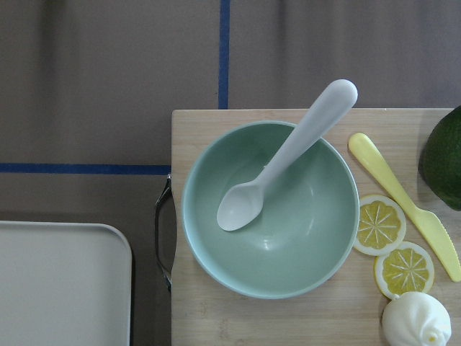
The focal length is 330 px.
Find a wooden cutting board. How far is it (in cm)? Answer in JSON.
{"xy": [338, 313], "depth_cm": 32.6}
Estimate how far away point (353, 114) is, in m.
0.331
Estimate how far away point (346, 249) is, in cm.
25.2
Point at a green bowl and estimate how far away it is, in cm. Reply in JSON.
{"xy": [298, 241], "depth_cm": 29.5}
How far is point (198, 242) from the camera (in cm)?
26.8
